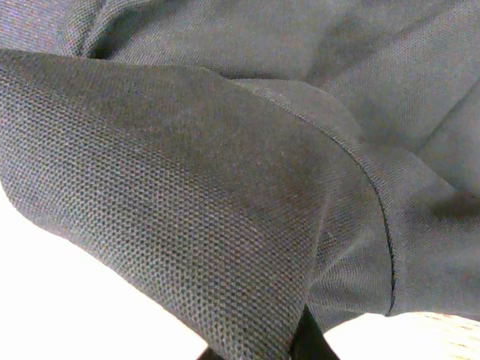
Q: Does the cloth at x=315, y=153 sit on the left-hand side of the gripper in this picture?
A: no
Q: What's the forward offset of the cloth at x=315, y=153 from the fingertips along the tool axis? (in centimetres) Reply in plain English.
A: In the pointing direction, the distance still to close between the jaws and the cloth at x=315, y=153 is 3.4 cm.
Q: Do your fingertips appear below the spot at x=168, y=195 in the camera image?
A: Yes.
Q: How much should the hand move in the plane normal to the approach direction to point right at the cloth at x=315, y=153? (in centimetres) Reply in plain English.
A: To center the cloth at x=315, y=153 on the tool axis, the gripper moves 1.6 cm right and 3.1 cm up.
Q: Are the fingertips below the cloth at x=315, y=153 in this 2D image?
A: Yes.
